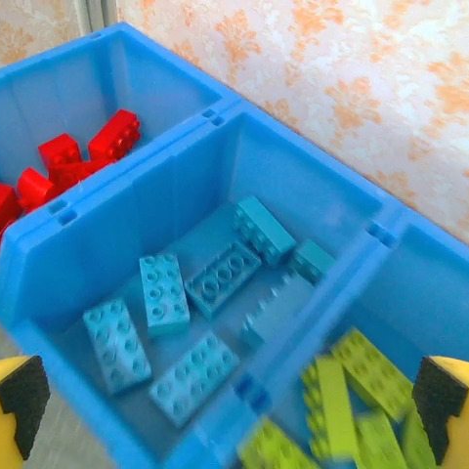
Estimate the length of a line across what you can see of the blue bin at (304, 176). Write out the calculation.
True span ~ 24.5 cm
Edge pixels: (97, 434), (295, 133)
Apparent span = sqrt((295 - 97)**2 + (434 - 133)**2) = 360 px
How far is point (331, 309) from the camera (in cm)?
21.7
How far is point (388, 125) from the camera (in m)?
0.344
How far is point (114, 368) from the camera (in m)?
0.271
